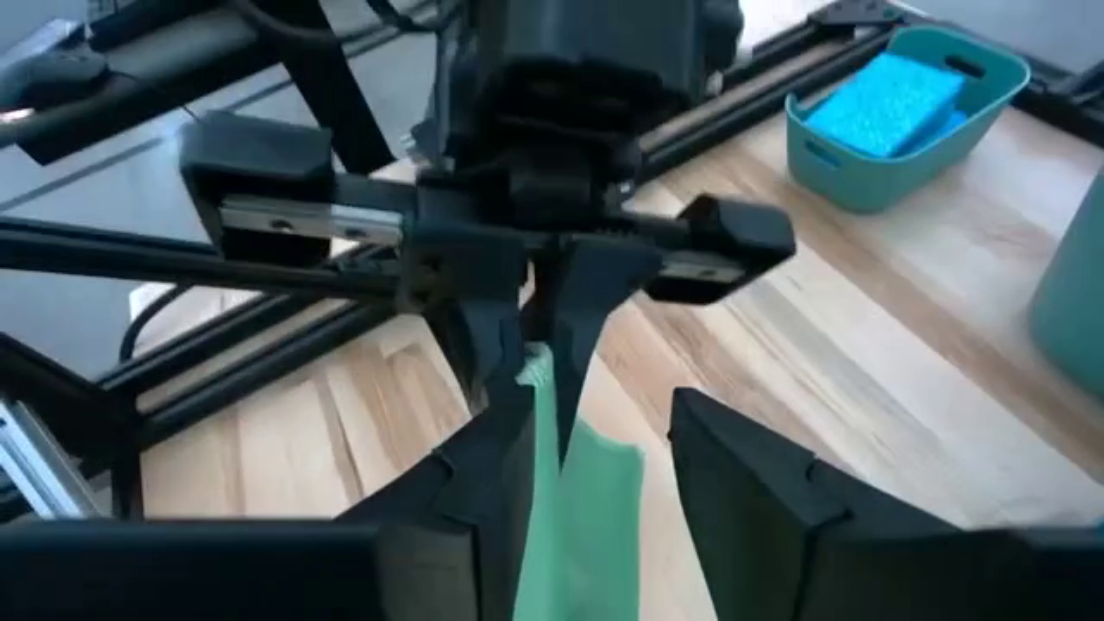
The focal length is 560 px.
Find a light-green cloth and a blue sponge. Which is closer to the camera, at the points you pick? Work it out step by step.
Light-green cloth: at (580, 563), depth: about 16.4 cm
Blue sponge: at (890, 106), depth: about 40.3 cm
Comparison: 16.4 < 40.3
Closer: light-green cloth
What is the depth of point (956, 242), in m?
0.39
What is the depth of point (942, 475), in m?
0.31
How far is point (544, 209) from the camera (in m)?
0.16
